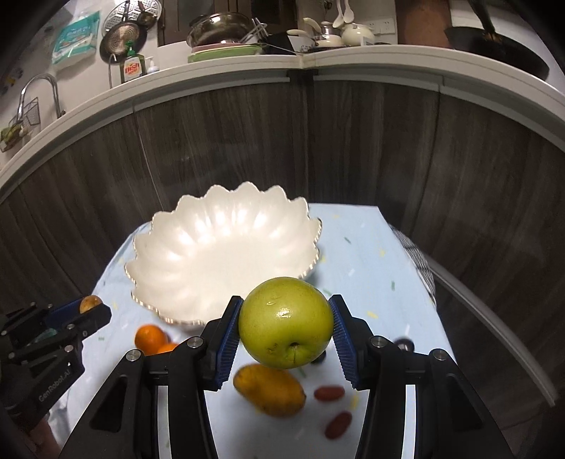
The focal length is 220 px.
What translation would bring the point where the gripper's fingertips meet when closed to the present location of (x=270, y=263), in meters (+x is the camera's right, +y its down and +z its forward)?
(-0.023, -0.006, 0.192)

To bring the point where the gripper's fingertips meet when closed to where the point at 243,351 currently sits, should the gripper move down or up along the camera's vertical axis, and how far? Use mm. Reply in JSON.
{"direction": "down", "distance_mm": 88}

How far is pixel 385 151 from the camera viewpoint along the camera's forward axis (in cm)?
37.4

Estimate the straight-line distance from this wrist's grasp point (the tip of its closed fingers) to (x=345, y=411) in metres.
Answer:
0.139

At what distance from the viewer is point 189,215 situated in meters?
0.368

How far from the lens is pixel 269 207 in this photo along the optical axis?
374mm

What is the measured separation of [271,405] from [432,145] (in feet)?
1.378

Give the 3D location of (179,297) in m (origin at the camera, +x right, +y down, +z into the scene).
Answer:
(-0.149, 0.076, 0.274)

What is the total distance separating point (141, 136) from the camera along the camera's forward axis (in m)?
0.367

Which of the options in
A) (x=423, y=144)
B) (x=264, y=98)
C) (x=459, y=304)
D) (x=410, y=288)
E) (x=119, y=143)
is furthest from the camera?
(x=264, y=98)

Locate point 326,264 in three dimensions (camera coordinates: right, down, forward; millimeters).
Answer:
(62, 31, 321)

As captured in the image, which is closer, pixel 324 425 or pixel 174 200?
pixel 324 425

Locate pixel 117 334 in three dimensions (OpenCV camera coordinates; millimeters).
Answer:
(-245, 133, 226)

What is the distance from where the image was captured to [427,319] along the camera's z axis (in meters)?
0.223

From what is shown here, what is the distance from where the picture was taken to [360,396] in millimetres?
171

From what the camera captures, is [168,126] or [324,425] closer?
[324,425]

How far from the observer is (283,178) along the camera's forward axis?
0.633m

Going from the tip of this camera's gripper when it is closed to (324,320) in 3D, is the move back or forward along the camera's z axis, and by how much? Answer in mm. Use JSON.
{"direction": "back", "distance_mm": 36}

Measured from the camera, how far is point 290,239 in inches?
13.30

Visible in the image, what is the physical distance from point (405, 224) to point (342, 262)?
0.646 ft

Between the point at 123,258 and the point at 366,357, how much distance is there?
1.465 feet

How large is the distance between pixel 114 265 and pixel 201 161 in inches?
12.45

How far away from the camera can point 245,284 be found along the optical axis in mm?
294

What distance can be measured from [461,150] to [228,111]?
49.1 cm

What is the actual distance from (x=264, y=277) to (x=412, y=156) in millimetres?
333

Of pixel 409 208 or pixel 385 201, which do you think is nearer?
pixel 409 208

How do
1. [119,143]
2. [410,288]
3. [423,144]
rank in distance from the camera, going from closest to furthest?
[410,288] < [423,144] < [119,143]
